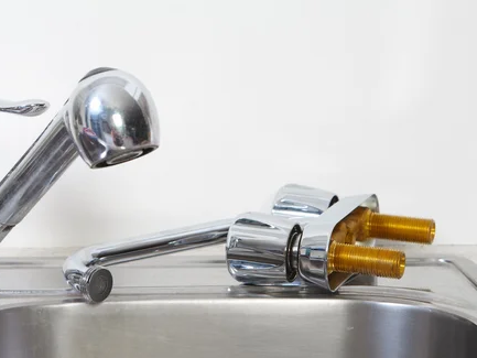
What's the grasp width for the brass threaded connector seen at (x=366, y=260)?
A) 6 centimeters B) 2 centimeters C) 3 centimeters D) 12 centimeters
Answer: B
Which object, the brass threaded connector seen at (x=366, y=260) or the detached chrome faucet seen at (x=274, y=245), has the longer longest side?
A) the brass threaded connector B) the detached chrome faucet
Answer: B
